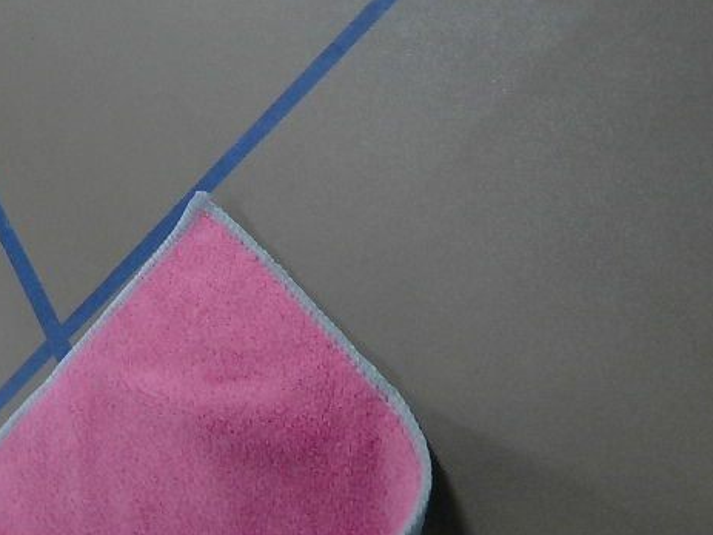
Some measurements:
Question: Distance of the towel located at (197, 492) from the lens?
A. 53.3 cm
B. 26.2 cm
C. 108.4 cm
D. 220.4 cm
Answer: B. 26.2 cm

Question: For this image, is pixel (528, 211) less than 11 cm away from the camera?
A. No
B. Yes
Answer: A. No

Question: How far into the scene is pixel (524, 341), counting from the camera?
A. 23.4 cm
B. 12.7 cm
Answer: A. 23.4 cm

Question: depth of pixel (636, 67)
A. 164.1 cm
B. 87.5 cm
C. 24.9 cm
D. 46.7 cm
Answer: C. 24.9 cm

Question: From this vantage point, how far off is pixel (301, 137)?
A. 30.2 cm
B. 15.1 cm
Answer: A. 30.2 cm

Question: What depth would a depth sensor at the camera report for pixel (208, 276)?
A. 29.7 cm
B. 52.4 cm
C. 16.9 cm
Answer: A. 29.7 cm

